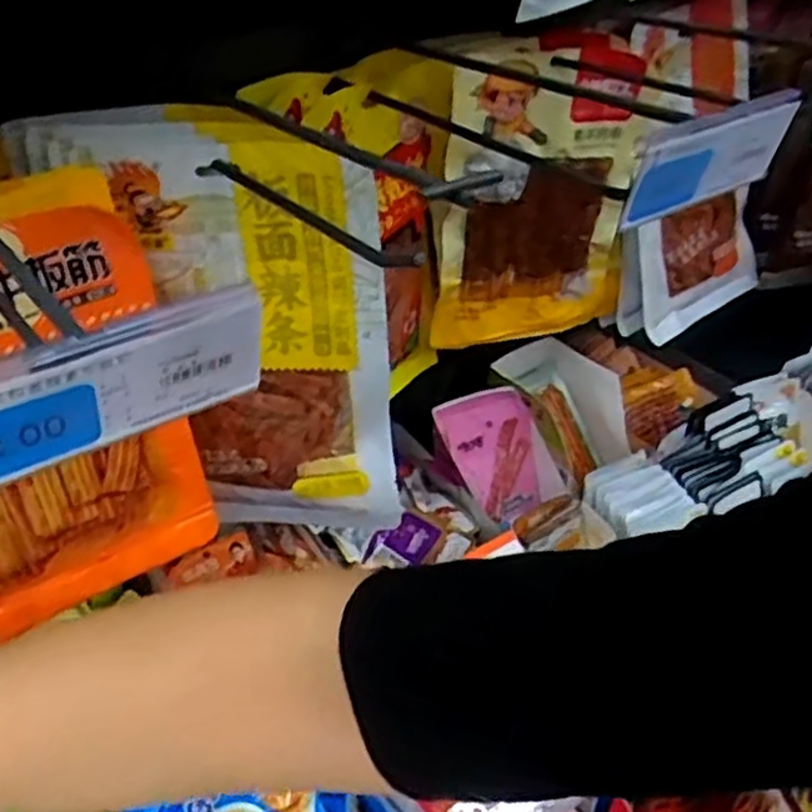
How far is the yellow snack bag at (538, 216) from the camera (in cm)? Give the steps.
Opposite edges: (564, 32), (513, 340)
Actual span ~ 24.9 cm
Span in pixels = sqrt((564 - 513)**2 + (340 - 32)**2) = 312 px
Focal length ~ 850 px
Depth = focal length * actual span / span in pixels = 850 * 24.9 / 312 = 67.8 cm
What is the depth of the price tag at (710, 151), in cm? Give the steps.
Opposite edges: (621, 227), (799, 91)
Actual span ~ 9.9 cm
Span in pixels = sqrt((799 - 621)**2 + (227 - 91)**2) = 224 px
Depth = focal length * actual span / span in pixels = 850 * 9.9 / 224 = 37.6 cm
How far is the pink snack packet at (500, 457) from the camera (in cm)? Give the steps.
Opposite edges: (468, 395), (527, 513)
Actual span ~ 12.3 cm
Span in pixels = sqrt((527 - 468)**2 + (513 - 395)**2) = 132 px
Depth = focal length * actual span / span in pixels = 850 * 12.3 / 132 = 79.2 cm
